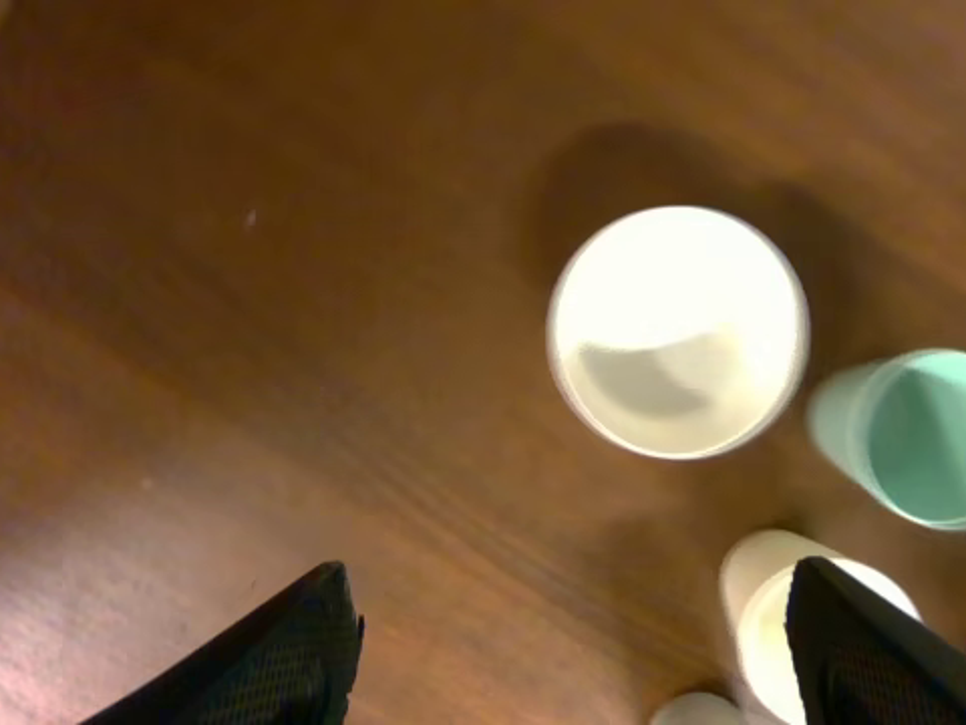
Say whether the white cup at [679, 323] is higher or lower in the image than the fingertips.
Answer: higher
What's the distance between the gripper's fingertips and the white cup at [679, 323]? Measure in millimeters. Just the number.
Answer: 276
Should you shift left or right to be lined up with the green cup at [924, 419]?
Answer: right
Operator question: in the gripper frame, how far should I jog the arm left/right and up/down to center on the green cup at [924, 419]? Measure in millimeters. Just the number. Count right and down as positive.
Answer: 181, 104
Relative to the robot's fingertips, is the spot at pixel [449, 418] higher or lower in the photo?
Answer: higher
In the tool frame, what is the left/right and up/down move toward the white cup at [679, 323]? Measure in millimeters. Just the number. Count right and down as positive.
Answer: 54, 66
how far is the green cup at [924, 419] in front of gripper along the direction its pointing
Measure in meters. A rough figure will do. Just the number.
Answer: 0.22
